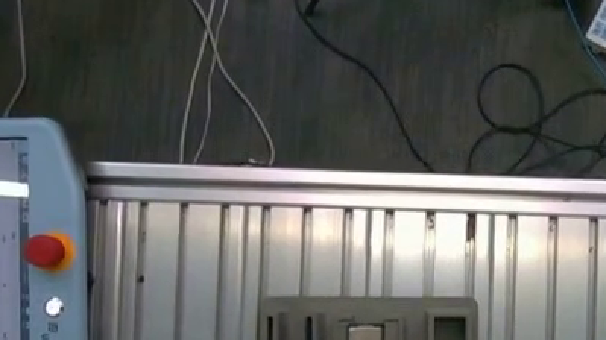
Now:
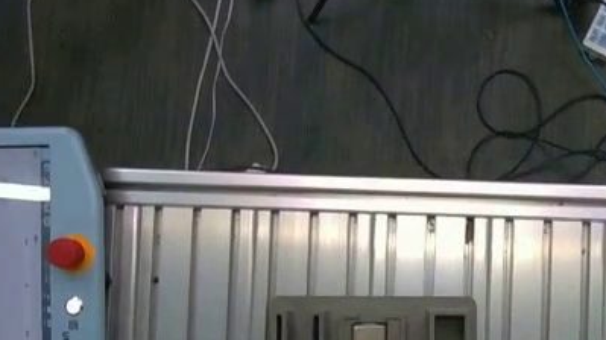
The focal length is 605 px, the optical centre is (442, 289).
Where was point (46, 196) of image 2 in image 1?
[24, 192]
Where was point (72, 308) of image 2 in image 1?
[51, 309]
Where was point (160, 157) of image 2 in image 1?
[153, 153]
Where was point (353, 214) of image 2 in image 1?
[348, 210]
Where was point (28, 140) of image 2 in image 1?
[5, 132]
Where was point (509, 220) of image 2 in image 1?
[512, 217]
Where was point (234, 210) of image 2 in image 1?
[224, 206]
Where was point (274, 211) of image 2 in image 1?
[265, 207]
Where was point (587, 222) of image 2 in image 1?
[594, 218]
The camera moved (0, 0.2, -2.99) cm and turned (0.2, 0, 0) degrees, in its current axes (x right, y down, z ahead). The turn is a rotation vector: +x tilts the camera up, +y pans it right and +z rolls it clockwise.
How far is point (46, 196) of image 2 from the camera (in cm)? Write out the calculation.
Match in image 1: (24, 192)
Lens distortion: too large to triangulate
Depth by eye ≈ 57.5 cm
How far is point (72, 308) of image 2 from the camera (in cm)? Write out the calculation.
Match in image 1: (51, 309)
Lens distortion: too large to triangulate
Depth by eye ≈ 56.9 cm
